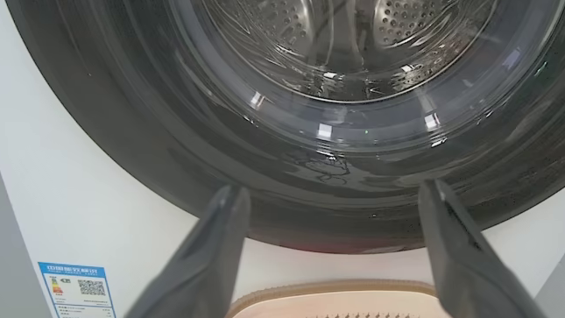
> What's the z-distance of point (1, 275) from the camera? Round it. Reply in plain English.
Somewhere near 0.60 m.
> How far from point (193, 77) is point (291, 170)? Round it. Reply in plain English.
About 0.11 m, straight-line.
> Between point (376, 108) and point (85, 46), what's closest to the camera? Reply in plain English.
Point (85, 46), it seems.
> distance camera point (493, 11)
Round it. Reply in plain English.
Estimated at 0.31 m.
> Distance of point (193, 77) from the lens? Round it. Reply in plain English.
Point (193, 77) sits about 0.33 m away.
